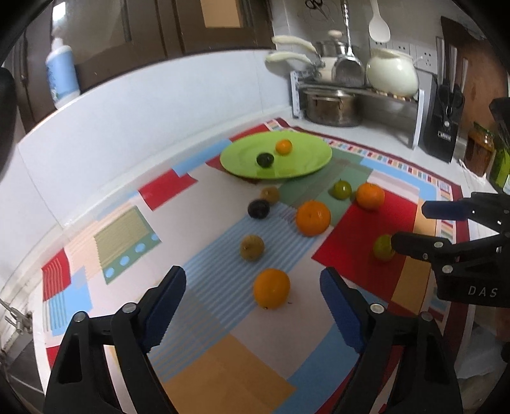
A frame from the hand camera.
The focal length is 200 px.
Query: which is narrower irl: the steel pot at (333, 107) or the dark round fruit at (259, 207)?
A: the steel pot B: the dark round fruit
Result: B
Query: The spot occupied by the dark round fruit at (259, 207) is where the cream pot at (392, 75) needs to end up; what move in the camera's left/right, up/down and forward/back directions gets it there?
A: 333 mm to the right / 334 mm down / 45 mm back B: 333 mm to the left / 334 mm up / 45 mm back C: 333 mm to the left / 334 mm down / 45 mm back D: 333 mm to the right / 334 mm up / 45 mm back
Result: C
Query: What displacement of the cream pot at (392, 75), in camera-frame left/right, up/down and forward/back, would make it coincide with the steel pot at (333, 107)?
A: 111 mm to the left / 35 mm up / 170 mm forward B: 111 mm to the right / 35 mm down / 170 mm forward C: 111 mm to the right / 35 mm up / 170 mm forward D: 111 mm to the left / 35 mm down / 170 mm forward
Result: D
